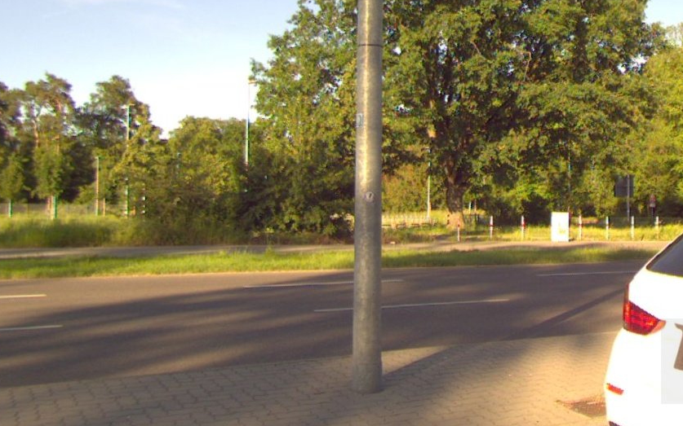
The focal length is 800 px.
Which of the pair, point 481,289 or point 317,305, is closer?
point 317,305

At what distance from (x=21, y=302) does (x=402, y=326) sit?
513 centimetres

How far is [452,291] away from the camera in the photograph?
38.9ft

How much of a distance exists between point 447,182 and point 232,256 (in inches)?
1090

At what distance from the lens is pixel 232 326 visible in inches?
346

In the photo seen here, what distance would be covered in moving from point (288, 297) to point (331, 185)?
16909 mm

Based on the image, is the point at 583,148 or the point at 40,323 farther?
the point at 583,148

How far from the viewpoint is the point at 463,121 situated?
143ft

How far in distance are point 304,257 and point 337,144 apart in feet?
38.7

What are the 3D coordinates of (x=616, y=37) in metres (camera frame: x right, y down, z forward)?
(13.44, -8.28, 37.79)

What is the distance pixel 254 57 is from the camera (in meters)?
44.9

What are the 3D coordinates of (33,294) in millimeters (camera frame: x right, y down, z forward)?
(-4138, 1060, 11649)

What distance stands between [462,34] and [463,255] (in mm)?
19403

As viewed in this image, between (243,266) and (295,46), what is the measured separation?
89.9 ft

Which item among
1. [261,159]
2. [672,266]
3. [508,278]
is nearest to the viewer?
[672,266]

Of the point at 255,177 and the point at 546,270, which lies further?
the point at 255,177

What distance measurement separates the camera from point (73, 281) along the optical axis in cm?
1374

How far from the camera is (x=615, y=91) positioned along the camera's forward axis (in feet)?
118

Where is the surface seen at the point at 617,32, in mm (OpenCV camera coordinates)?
(13001, -8212, 36415)

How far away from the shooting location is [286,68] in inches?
1562

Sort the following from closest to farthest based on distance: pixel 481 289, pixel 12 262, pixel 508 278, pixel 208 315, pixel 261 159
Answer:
1. pixel 208 315
2. pixel 481 289
3. pixel 508 278
4. pixel 12 262
5. pixel 261 159

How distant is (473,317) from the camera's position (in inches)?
365

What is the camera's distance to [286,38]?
4609cm
